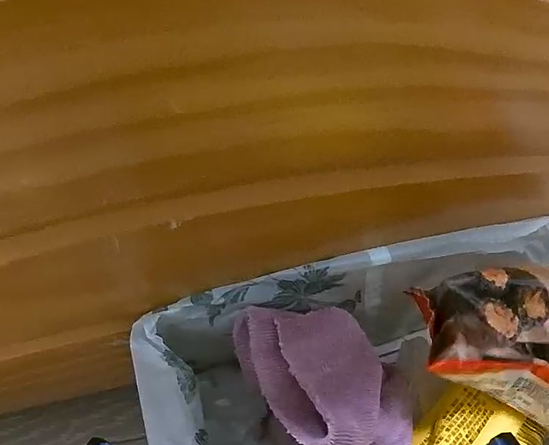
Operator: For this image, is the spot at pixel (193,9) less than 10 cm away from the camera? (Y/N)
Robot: Y
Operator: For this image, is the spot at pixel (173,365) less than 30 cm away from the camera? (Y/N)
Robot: Y
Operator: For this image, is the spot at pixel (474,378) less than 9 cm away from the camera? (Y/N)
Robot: N
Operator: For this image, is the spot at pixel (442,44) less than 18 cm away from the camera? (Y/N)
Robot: Y
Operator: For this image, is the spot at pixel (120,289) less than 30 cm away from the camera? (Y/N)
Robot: Y
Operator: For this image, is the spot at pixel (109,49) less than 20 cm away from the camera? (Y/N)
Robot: Y
